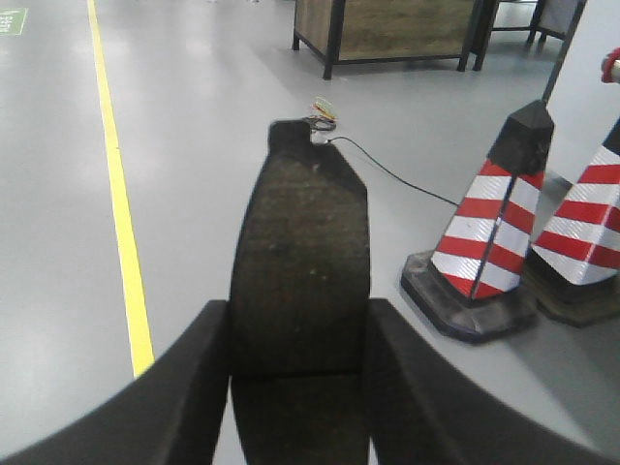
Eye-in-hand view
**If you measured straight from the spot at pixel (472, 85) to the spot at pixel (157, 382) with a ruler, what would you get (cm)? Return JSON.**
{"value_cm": 354.9}

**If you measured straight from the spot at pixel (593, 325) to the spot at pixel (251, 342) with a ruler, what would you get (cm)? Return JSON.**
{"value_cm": 172.7}

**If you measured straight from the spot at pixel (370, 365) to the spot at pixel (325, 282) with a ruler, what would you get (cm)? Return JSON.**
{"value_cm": 2.1}

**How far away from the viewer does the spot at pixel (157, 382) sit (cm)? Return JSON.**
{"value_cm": 8.7}

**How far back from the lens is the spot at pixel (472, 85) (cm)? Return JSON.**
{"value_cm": 329.7}

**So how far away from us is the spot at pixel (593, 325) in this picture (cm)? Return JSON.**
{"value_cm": 152.2}

